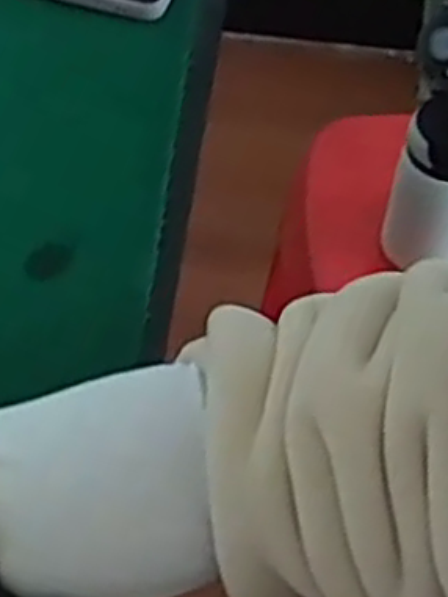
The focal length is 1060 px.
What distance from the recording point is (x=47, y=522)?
0.385 metres

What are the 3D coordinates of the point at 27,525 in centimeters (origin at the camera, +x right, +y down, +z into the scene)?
(-7.0, 8.2, 38.4)

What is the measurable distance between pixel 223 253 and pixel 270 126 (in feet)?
0.699

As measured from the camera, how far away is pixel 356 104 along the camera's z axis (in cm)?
166.4

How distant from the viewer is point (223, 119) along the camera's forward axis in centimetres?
156.0

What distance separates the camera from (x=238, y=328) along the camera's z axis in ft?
1.383

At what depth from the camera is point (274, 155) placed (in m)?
1.584

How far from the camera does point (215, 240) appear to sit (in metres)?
1.524

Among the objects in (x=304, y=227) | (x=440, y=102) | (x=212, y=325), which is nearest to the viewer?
(x=212, y=325)

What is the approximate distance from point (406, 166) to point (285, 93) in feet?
2.675

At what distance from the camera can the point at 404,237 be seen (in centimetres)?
86.5

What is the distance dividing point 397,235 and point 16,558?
0.550 meters

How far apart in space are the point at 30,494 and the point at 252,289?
115.4cm

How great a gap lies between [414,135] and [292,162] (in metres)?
0.800

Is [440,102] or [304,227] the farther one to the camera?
[304,227]

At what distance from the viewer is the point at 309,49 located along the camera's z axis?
1.706 meters

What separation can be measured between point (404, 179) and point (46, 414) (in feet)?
1.611

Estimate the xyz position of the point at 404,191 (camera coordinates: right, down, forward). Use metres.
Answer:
(0.143, -0.084, 0.830)

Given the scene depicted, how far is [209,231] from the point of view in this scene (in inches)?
59.83

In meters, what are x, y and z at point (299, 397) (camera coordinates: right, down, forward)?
(0.026, 0.034, 0.360)

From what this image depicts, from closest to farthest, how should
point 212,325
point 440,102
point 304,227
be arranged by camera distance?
point 212,325 → point 440,102 → point 304,227

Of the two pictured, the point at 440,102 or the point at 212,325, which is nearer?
the point at 212,325
